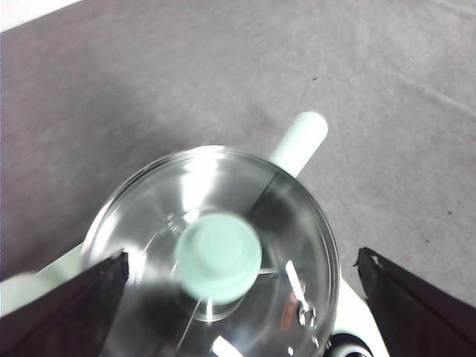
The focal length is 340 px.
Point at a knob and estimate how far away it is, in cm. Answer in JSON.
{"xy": [217, 256], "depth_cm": 17.0}
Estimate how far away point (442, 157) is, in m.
0.442
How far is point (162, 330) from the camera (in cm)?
21.8
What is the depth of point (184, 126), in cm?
40.8
